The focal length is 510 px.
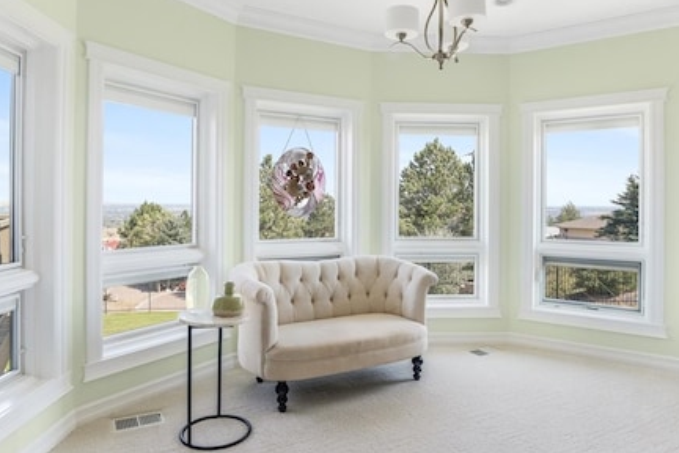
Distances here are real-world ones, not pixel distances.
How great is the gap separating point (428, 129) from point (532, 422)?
2651 mm

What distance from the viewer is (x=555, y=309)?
184 inches

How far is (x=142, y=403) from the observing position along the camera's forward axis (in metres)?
3.36

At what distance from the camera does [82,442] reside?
2.81 metres

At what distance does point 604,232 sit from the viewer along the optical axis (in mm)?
4449

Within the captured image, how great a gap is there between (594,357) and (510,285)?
890mm

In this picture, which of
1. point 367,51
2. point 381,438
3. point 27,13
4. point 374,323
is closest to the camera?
point 27,13

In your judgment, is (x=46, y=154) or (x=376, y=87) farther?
(x=376, y=87)

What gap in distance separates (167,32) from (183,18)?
195mm

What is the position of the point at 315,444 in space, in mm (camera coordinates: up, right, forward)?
(-1176, -134, 2876)

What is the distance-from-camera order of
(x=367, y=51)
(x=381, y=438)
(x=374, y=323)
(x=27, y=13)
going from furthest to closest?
(x=367, y=51)
(x=374, y=323)
(x=381, y=438)
(x=27, y=13)

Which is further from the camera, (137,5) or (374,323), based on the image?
(374,323)

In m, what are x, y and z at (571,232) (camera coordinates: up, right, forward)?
(-0.04, 2.07, 4.59)

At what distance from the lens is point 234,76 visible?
3.93m

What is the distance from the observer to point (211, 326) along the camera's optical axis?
285cm

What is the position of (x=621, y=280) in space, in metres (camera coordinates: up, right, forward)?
(-0.45, 2.39, 4.39)

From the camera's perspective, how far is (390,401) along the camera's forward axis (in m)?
3.45

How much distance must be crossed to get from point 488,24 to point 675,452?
10.8 feet

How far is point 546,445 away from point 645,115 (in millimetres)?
2845

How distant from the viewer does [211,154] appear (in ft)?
12.5

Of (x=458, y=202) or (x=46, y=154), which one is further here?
(x=458, y=202)

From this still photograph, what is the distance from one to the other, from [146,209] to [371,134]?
207cm

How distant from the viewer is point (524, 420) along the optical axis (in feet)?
10.4
